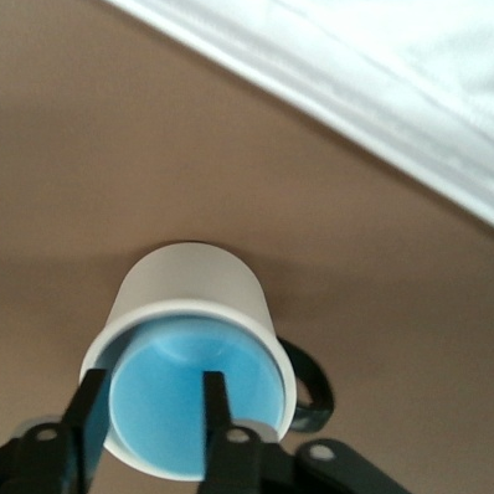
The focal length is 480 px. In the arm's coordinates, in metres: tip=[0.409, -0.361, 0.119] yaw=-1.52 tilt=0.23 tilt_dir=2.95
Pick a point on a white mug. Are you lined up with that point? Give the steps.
White mug: pixel (188, 279)
Going straight down, the gripper lands at: (165, 345)
Gap right in the picture ≈ 0.009 m
Gap up in the picture ≈ 0.020 m
Picture right, in the arm's axes = (cos(yaw), sin(yaw)) = (cos(-1.52), sin(-1.52)) = (0.051, -0.999)
Picture up, in the arm's axes = (-sin(yaw), cos(yaw)) = (0.999, 0.051)
Move = gap right × picture right + gap up × picture up = 0.009 × (0.051, -0.999) + 0.020 × (0.999, 0.051) = (0.020, -0.008) m
Goal = tip + move = (0.409, -0.361) + (0.020, -0.008) = (0.429, -0.369) m
Length of the move = √(0.020² + (-0.008)²) = 0.022 m
Lined up (within 0.02 m)? 0.022 ≥ 0.02, so no
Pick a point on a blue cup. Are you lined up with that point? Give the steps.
Blue cup: pixel (161, 354)
Going straight down, the gripper lands at: (165, 345)
Gap right in the picture ≈ -0.002 m
Gap up in the picture ≈ -0.007 m
Picture right, in the arm's axes = (cos(yaw), sin(yaw)) = (cos(-1.52), sin(-1.52)) = (0.051, -0.999)
Picture up, in the arm's axes = (-sin(yaw), cos(yaw)) = (0.999, 0.051)
Move = gap right × picture right + gap up × picture up = -0.002 × (0.051, -0.999) + (-0.007) × (0.999, 0.051) = (-0.007, 0.002) m
Goal = tip + move = (0.409, -0.361) + (-0.007, 0.002) = (0.402, -0.359) m
Length of the move = √((-0.007)² + 0.002²) = 0.007 m
Lined up (within 0.02 m)? 0.007 < 0.02, so yes
